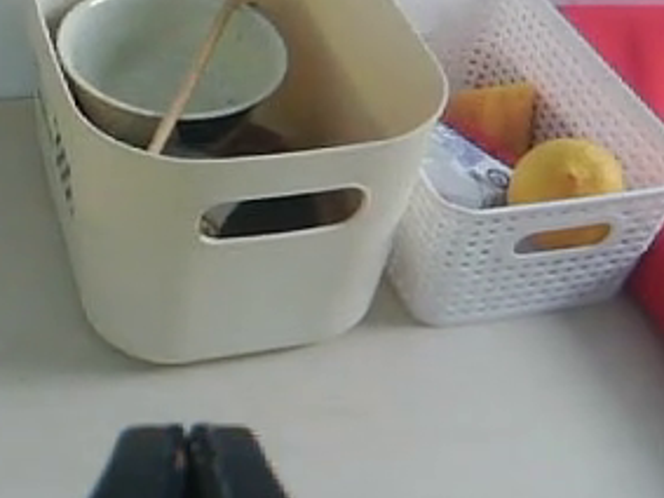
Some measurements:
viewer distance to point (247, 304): 54.8 centimeters
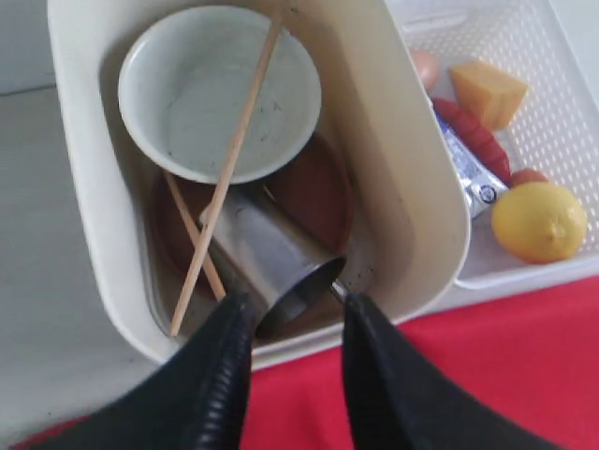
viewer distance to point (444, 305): 35.9 centimeters
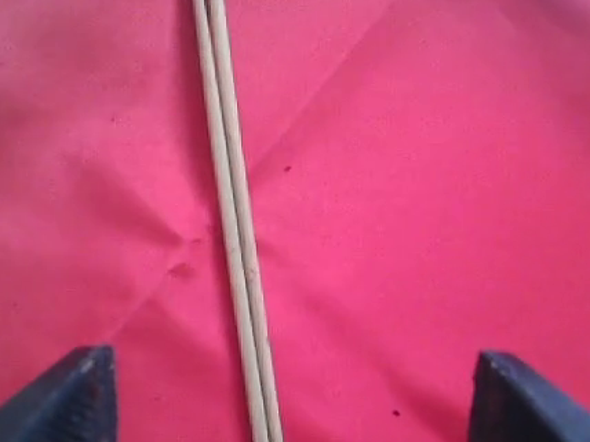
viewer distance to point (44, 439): 8.8 centimeters
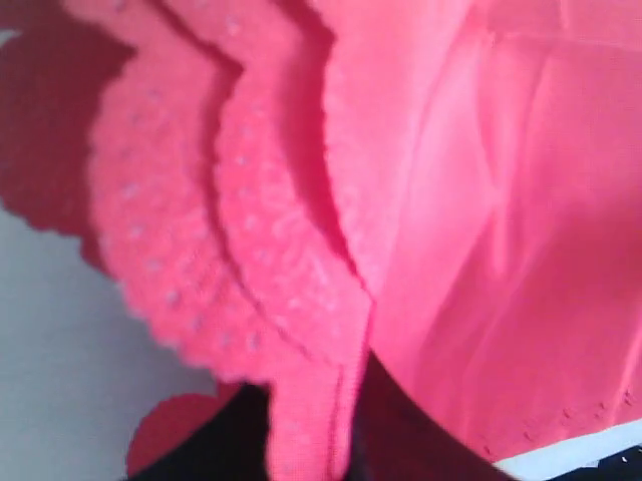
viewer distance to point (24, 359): 18.7 centimeters
